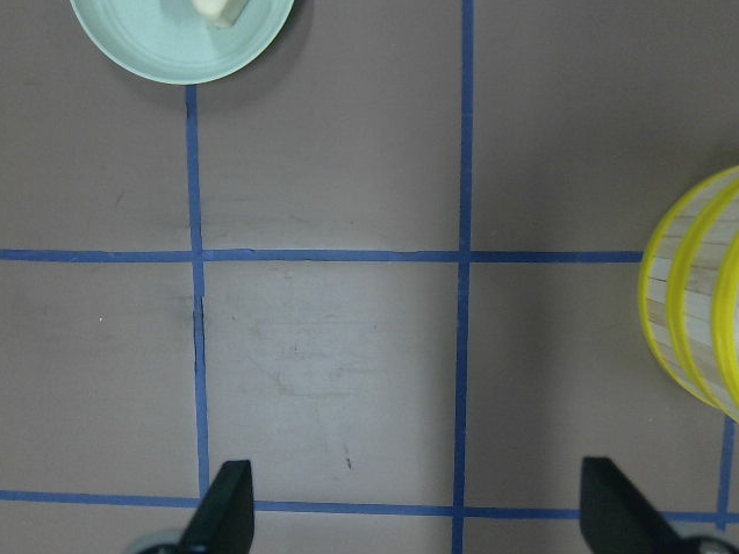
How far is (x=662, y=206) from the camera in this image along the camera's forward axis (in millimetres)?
461

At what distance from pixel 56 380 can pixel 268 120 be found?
31.7 cm

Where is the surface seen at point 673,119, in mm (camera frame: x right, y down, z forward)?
(258, -134, 453)

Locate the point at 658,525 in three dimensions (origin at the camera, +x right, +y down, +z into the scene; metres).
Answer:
(0.060, 0.052, 0.111)

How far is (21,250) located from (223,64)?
255 mm

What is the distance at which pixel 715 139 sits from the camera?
0.453 metres

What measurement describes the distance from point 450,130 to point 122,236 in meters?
0.309

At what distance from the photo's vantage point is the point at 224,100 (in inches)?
18.60

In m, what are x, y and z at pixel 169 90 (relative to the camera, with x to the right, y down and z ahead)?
(-0.177, -0.165, 0.474)

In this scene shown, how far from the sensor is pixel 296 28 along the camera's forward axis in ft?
1.516

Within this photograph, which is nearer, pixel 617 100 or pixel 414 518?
pixel 617 100

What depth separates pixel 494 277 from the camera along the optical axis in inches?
18.76

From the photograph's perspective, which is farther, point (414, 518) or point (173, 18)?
point (414, 518)

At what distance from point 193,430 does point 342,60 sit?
0.363 meters

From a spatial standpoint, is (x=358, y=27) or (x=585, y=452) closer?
(x=358, y=27)

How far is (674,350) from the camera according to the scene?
41.5 centimetres

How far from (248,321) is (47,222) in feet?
0.674

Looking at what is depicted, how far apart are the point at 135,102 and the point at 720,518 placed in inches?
25.63

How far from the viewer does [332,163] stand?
47.3 cm

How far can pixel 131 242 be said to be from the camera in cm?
49.1

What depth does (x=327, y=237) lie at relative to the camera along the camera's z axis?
481mm
